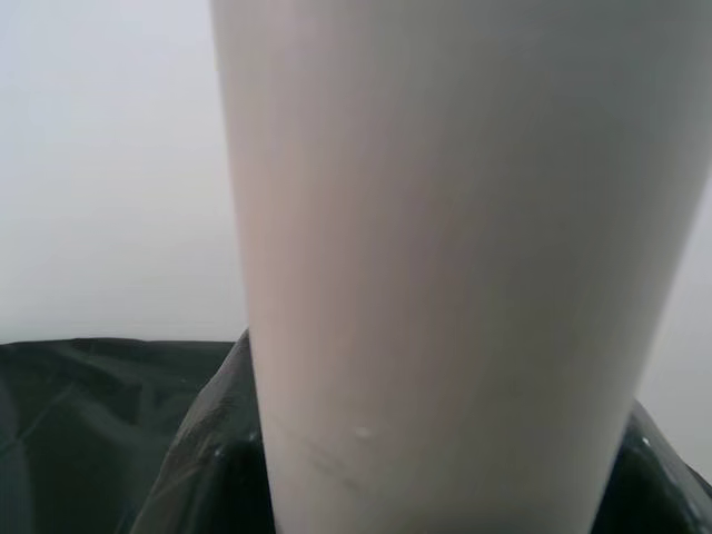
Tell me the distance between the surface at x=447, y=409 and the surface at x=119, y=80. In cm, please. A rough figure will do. 48
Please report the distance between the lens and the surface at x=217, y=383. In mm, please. 70
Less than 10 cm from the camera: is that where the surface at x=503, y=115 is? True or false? True
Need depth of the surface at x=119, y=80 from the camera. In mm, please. 429
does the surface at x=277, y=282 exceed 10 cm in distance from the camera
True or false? False
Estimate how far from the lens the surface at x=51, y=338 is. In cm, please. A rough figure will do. 48
